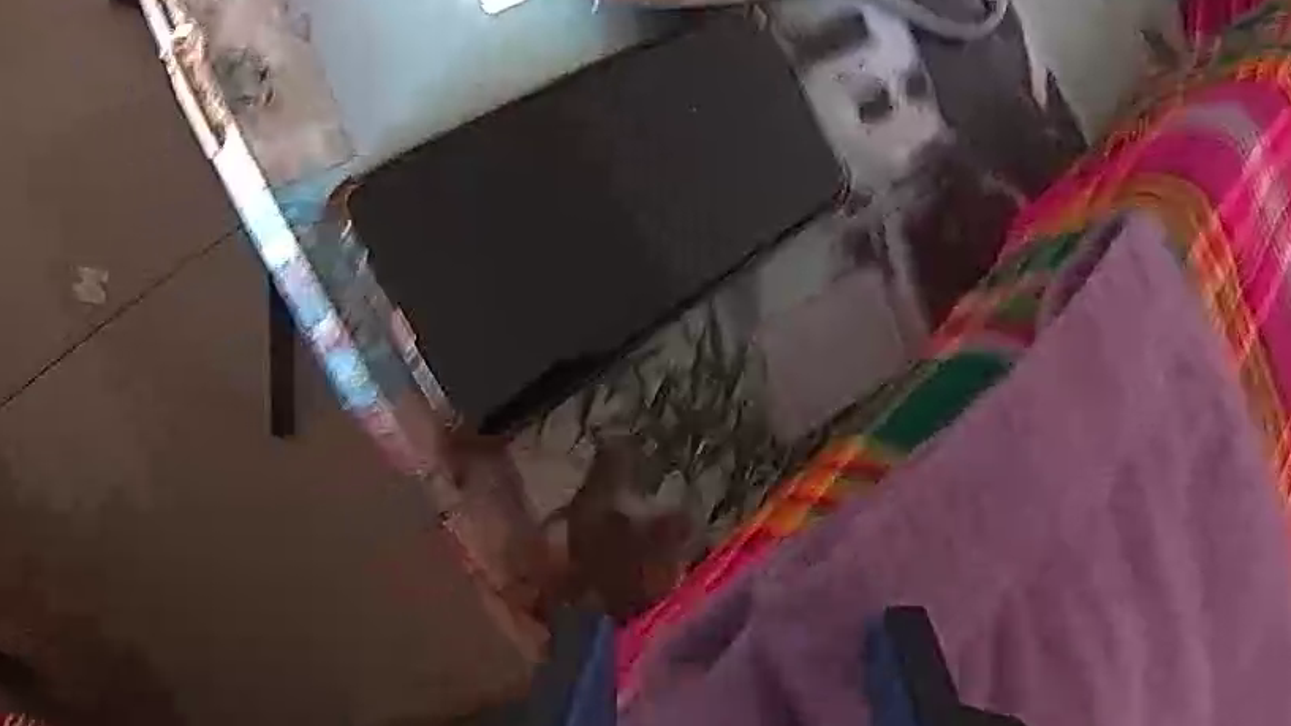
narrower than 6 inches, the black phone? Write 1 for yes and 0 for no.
1
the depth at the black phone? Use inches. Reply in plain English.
Estimated at 10.2 inches.
